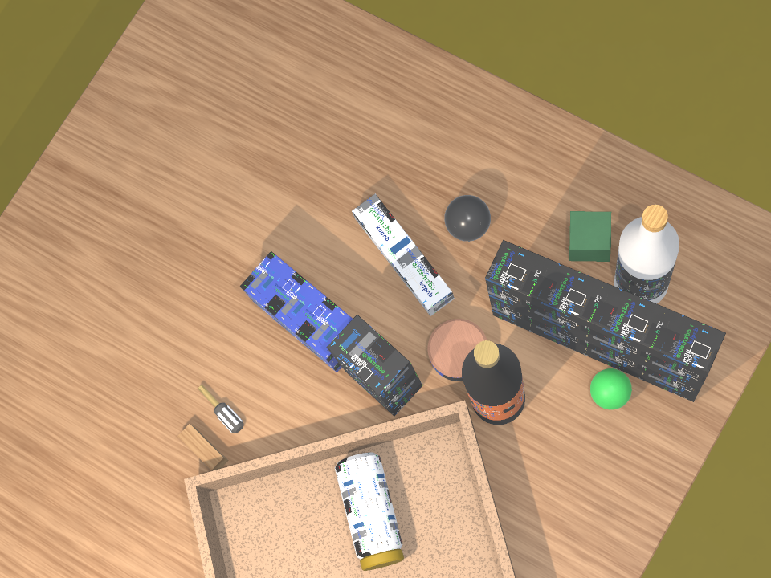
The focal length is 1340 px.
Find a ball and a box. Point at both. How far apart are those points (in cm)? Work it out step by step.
Ball: pixel (467, 217), depth: about 188.6 cm
Box: pixel (403, 254), depth: about 191.1 cm
Difference in the image plane: about 10.4 cm
Depth difference = 191.1 - 188.6 = 2.5 cm
Total distance = sqrt(difference in the image plane^2 + depth difference^2) = sqrt(10.4^2 + 2.5^2) = 10.7 cm
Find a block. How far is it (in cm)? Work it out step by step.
Position in the image: (590, 236)
Opposite edges: (590, 211), (590, 261)
Size in pixels = 261 - 211 = 50 px
Physical size: about 7.2 cm
Distance = focal length * physical size / size in pixels = 1340 * 7.2 / 50 = 193.0 cm
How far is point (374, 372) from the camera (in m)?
1.742
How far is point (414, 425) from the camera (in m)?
1.818
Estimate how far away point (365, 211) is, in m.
1.935
